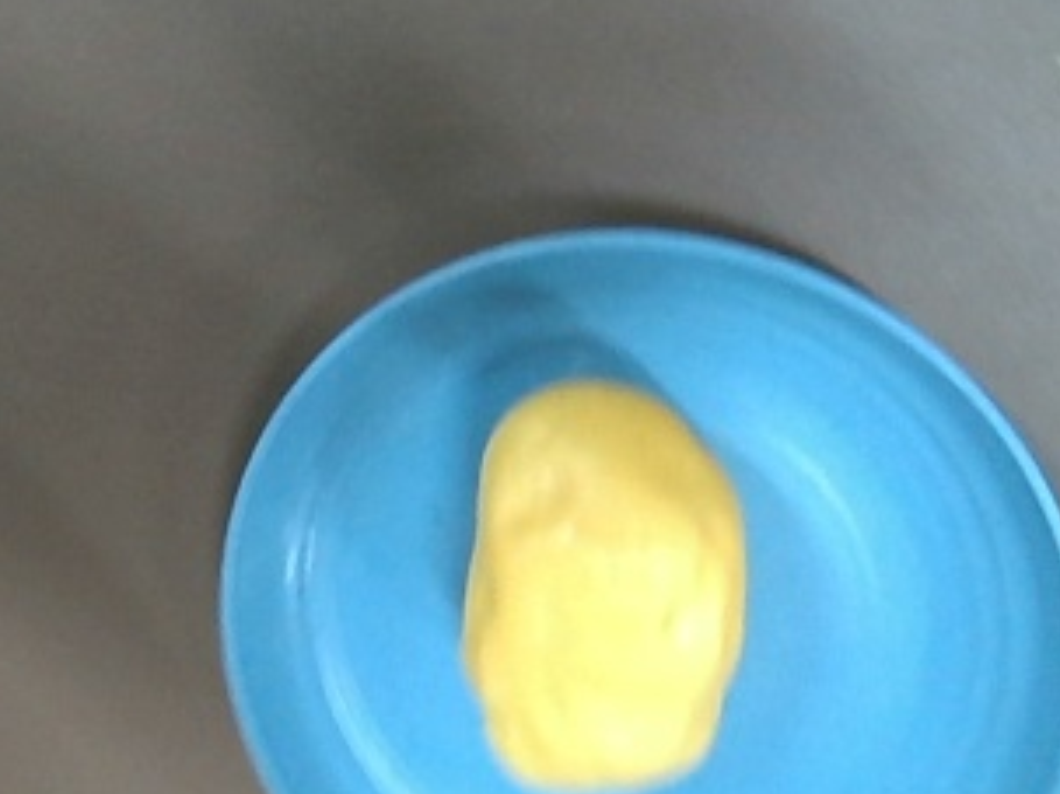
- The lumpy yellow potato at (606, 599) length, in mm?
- About 86 millimeters.
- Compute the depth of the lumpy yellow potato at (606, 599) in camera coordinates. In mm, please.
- About 268 millimeters.
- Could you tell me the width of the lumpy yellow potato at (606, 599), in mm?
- About 55 millimeters.
